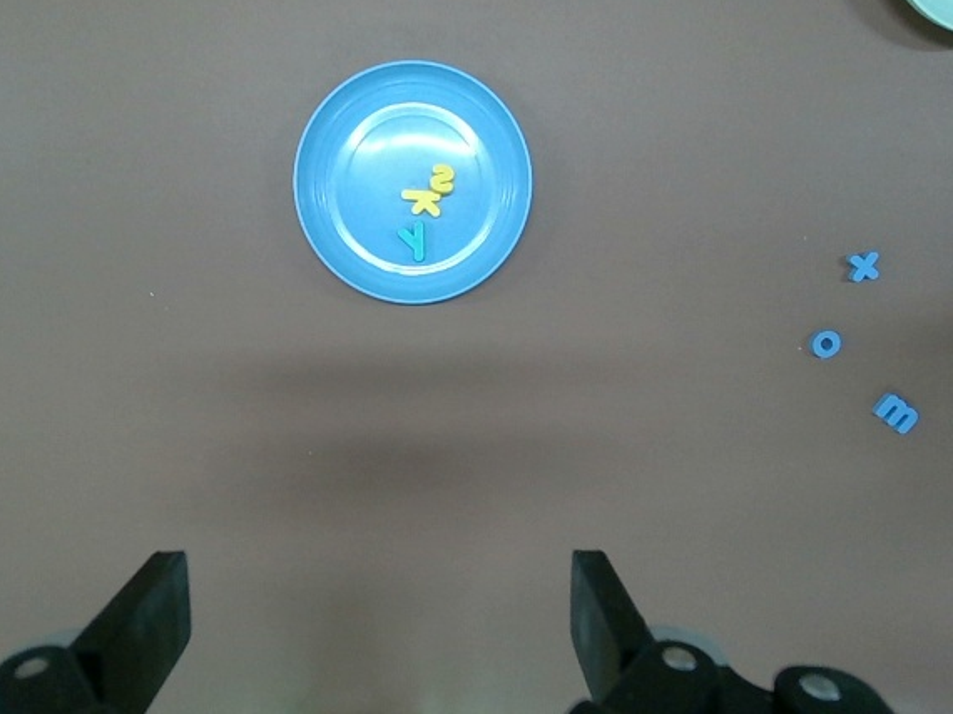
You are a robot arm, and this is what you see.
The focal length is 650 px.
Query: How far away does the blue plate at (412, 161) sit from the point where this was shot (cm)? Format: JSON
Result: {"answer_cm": 54.9}
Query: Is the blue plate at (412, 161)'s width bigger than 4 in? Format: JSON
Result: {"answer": true}
